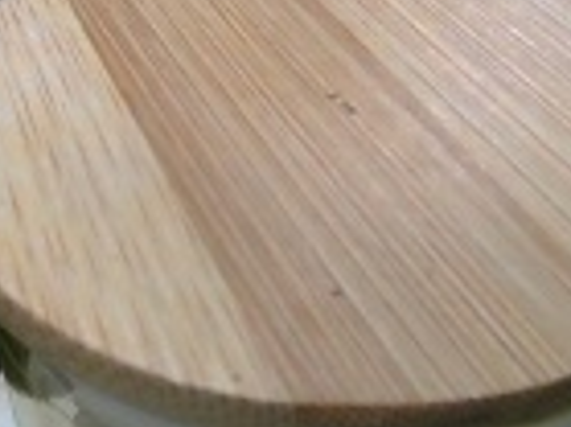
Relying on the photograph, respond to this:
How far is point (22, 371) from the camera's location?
69 millimetres

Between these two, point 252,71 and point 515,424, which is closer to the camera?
point 515,424

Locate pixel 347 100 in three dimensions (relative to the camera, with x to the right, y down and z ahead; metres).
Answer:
(0.005, -0.010, 0.077)

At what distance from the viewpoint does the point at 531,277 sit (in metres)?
0.063

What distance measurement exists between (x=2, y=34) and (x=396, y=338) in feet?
0.158

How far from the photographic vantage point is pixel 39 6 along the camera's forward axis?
0.283 feet

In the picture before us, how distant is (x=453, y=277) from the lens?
0.063 m

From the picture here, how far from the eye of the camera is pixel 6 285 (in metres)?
0.060

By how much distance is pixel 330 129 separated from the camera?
0.243 feet

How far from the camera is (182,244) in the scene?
0.064m

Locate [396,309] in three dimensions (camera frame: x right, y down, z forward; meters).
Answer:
(0.007, 0.006, 0.060)

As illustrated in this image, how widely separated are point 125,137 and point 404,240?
0.078 ft

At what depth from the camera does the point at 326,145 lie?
0.072 m

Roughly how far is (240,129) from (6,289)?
24 mm

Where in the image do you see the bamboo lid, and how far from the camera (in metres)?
[330,162], 0.071 metres

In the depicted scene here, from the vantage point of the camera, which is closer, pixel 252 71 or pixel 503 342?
pixel 503 342

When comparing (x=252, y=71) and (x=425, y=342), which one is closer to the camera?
(x=425, y=342)
